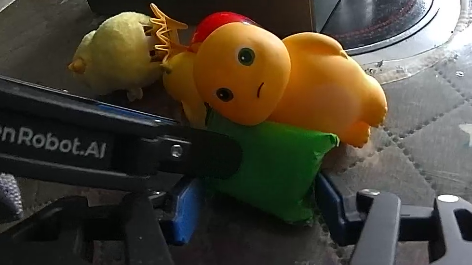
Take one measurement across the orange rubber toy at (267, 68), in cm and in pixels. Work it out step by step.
Actual size ≈ 3.7 cm
Edge pixels: (258, 123), (273, 34)
Apparent size = √((273 − 258)² + (123 − 34)²) = 90 px
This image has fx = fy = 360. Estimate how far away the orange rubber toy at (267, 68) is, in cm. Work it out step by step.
Distance = focal length × actual size / apparent size = 360 × 3.7 / 90 = 14.8 cm
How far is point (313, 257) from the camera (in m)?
0.146
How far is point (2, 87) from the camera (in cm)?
6.2
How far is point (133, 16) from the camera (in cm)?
23.7
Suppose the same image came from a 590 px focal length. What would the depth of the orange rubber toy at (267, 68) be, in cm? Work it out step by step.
Distance = focal length × actual size / apparent size = 590 × 3.7 / 90 = 24.3 cm
